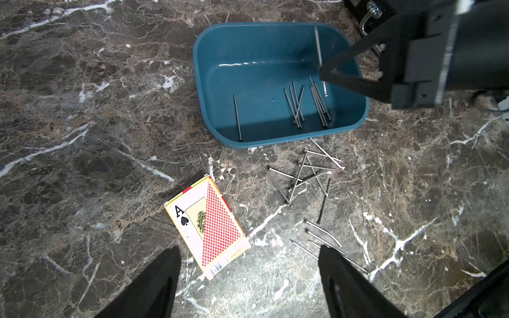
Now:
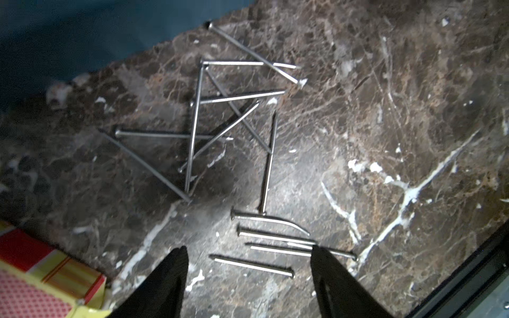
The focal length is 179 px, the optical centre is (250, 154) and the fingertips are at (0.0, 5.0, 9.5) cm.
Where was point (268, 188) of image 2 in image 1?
[323, 213]
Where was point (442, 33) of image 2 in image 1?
[409, 162]
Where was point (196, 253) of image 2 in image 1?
[285, 236]
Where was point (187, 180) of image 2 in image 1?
[291, 196]
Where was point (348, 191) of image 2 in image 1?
[363, 229]
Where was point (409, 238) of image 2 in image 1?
[400, 274]
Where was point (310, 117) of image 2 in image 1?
[345, 184]
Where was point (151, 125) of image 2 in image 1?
[279, 169]
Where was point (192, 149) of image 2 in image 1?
[295, 184]
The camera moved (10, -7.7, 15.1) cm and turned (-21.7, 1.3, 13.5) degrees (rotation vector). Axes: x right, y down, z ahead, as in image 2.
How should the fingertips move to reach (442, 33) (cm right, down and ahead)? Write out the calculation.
Match in image 1: (409, 162)
Lens distortion: small
Corrected for the turn = (409, 162) rotated by (21.7, -1.3, -13.5) degrees = (406, 52)
Disparity in x = 406 - 442 = -36 px
Pixels from centre = 406 - 250 = 156 px
Depth = (focal length * move right - pixels from centre * move ahead) / disparity = (179 * 10 - 156 * 15.1) / (-36) = (1790 - 2355.6) / (-36) = -565.6 / (-36) = 15.7 cm
Right of the camera ≈ 17.1 cm
Down from the camera ≈ -10.0 cm
From the fingertips = (right, down, depth) - fingertips = (17.1, -10.0, 15.7) - (0.0, 5.0, 9.5) = (17.1, -15.0, 6.2) cm
If I closed now, would that point be between the fingertips? no
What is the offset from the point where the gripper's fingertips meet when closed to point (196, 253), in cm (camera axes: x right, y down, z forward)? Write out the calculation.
Match in image 1: (285, 236)
Lens distortion: small
Corrected for the turn = (285, 236) rotated by (21.7, -1.3, -13.5) degrees = (287, 155)
Disparity in y = 155 - 253 = -98 px
Pixels from centre = 155 - 154 = 1 px
Depth = (focal length * move down - pixels from centre * move ahead) / disparity = (179 * (-7.7) - 1 * 15.1) / (-98) = (-1378.3 - 15.1) / (-98) = -1393.4 / (-98) = 14.2 cm
Right of the camera ≈ -4.3 cm
Down from the camera ≈ 7.3 cm
From the fingertips = (right, down, depth) - fingertips = (-4.3, 7.3, 14.2) - (0.0, 5.0, 9.5) = (-4.3, 2.3, 4.7) cm
If I closed now, would that point be between the fingertips? no
